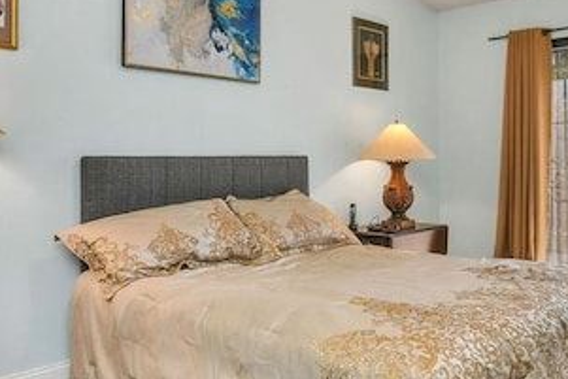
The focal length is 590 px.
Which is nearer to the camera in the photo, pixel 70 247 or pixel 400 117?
pixel 70 247

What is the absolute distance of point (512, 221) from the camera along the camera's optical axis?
4.89m

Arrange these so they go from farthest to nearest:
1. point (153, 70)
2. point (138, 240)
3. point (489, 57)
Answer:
1. point (489, 57)
2. point (153, 70)
3. point (138, 240)

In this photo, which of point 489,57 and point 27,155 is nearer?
point 27,155

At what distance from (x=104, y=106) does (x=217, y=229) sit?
96cm

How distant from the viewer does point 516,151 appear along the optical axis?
4827mm

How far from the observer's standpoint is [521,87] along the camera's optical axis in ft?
15.7

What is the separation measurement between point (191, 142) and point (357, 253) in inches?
49.4

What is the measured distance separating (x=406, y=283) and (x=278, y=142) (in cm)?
194

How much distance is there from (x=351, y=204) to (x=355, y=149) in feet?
1.48

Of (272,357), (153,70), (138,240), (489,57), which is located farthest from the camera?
(489,57)

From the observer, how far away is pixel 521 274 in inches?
103

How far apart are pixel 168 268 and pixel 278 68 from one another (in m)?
1.85

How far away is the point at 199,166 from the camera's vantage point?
12.2ft

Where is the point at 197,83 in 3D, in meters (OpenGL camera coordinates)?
(-0.53, 0.67, -3.77)

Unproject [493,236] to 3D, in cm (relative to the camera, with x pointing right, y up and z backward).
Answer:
(190, -43, -516)

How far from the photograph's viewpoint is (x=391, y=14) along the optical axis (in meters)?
5.01

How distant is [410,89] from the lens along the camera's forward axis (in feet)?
17.3

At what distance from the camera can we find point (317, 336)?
1.96 m

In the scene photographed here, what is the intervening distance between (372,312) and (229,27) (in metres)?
2.42

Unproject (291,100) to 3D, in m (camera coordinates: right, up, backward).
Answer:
(0.07, 0.66, -4.30)

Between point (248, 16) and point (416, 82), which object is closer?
point (248, 16)

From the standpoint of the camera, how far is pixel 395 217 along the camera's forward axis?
14.9 ft
